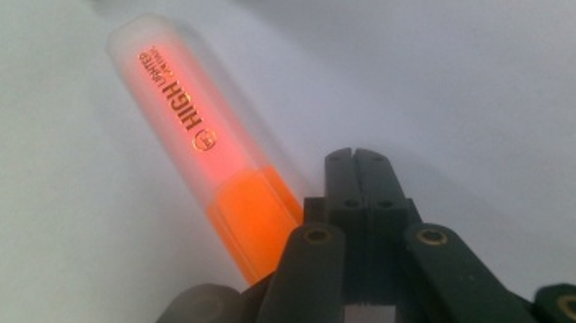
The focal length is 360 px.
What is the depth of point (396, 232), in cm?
7.3
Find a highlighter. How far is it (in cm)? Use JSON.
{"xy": [235, 182], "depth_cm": 11.0}
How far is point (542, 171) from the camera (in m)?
0.11
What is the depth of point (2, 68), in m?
0.14
